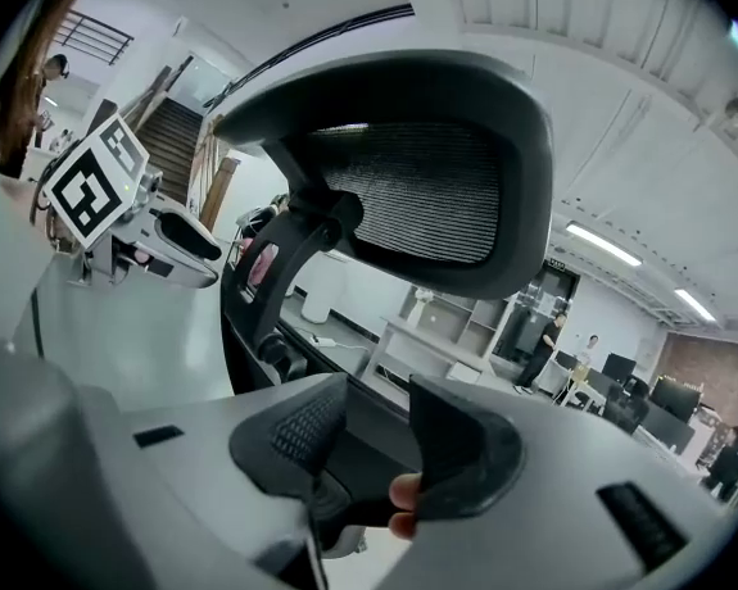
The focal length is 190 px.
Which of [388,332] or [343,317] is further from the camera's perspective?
[343,317]

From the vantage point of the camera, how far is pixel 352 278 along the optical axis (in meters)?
2.283

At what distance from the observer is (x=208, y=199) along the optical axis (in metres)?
1.612

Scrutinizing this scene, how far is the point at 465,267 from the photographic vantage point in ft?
0.500

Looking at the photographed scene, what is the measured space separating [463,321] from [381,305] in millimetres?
856

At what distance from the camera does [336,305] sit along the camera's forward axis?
2.371 metres

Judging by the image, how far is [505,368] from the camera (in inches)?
141.64

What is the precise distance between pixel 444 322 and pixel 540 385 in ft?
11.050

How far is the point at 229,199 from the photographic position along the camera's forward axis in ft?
11.506

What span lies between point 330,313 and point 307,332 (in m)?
0.711

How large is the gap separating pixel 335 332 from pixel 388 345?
1.876 ft

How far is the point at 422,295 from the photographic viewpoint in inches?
65.58

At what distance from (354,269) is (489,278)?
2.161m

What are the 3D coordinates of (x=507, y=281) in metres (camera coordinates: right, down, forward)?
(0.114, -0.010, 0.140)

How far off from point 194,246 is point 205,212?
7.507 feet

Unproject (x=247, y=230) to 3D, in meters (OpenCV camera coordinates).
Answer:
(-1.482, -0.768, 2.058)

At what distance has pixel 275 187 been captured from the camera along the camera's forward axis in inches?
123.23

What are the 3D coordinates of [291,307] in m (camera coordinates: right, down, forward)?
(-0.896, 0.148, 2.182)

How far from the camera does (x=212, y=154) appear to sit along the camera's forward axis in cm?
195.2
